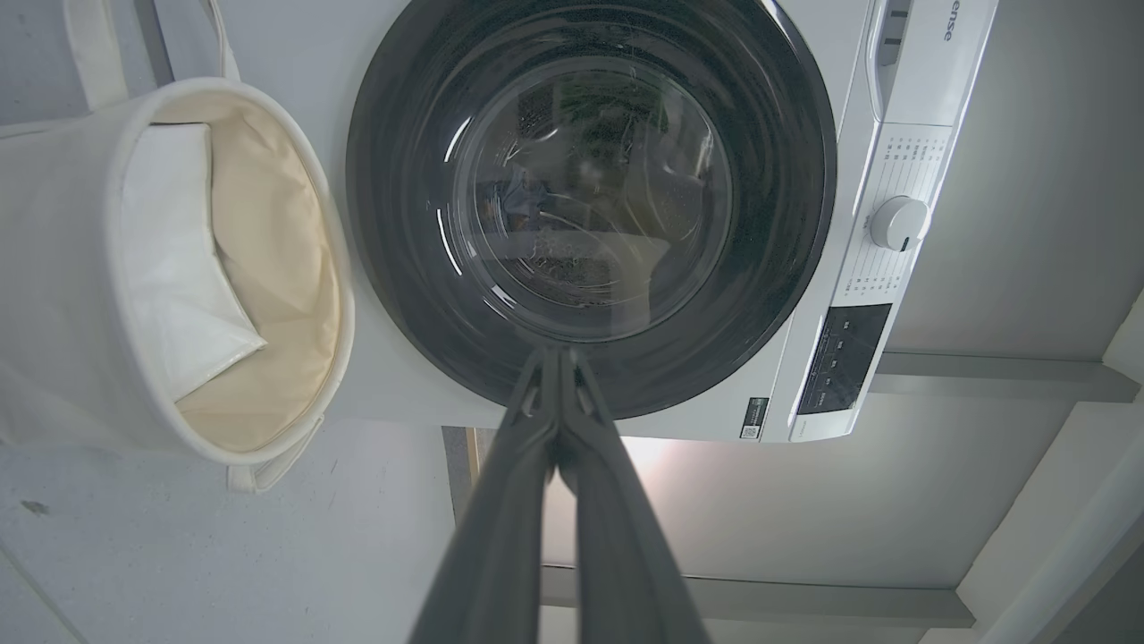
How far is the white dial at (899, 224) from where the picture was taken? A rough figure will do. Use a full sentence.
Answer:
The camera is separated from the white dial at (899, 224) by 42 centimetres.
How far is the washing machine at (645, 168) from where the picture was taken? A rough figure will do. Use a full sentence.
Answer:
The camera is separated from the washing machine at (645, 168) by 48 centimetres.
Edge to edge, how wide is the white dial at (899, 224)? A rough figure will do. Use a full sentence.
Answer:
The white dial at (899, 224) is roughly 5 centimetres across.
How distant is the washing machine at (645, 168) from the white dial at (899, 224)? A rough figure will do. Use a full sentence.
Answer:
The distance separating the white dial at (899, 224) and the washing machine at (645, 168) is roughly 26 centimetres.
